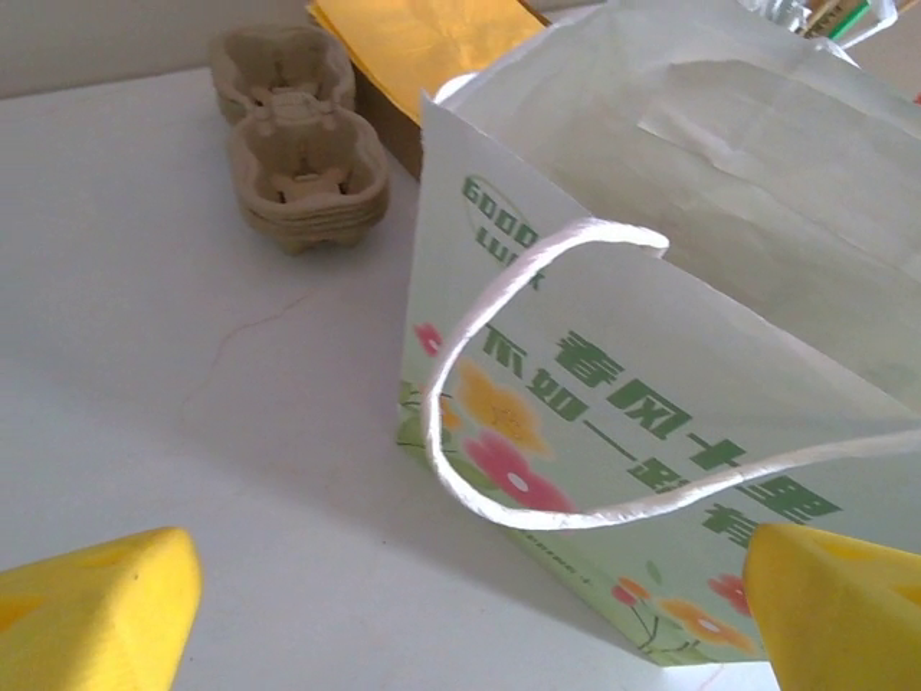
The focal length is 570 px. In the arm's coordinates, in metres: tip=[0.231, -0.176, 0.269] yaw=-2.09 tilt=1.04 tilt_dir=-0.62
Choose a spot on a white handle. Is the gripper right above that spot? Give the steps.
White handle: at (513, 279)
Where the gripper would land: (388, 666)
Offset right in the picture ≈ 0.003 m
Offset up in the picture ≈ 0.041 m
Picture right, in the arm's axes = (cos(yaw), sin(yaw)) = (cos(-2.09), sin(-2.09)) = (-0.496, -0.868)
Picture up, in the arm's axes = (-sin(yaw), cos(yaw)) = (0.868, -0.496)
Move = offset right × picture right + offset up × picture up = 0.003 × (-0.496, -0.868) + 0.041 × (0.868, -0.496) = (0.034, -0.023) m
Target = tip + move = (0.231, -0.176) + (0.034, -0.023) = (0.265, -0.199) m
Distance to move = √(0.034² + (-0.023)²) = 0.041 m
Lined up (within 0.02 m)? 0.041 ≥ 0.02, so no
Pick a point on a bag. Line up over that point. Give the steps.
Bag: at (638, 373)
Where the gripper would land: (388, 666)
Offset right in the picture ≈ 0.054 m
Offset up in the picture ≈ 0.059 m
Picture right, in the arm's axes = (cos(yaw), sin(yaw)) = (cos(-2.09), sin(-2.09)) = (-0.496, -0.868)
Picture up, in the arm's axes = (-sin(yaw), cos(yaw)) = (0.868, -0.496)
Move = offset right × picture right + offset up × picture up = 0.054 × (-0.496, -0.868) + 0.059 × (0.868, -0.496) = (0.024, -0.076) m
Target = tip + move = (0.231, -0.176) + (0.024, -0.076) = (0.255, -0.252) m
Distance to move = √(0.024² + (-0.076)²) = 0.080 m
Lined up before the move (within 0.02 m)? 0.080 ≥ 0.02, so no
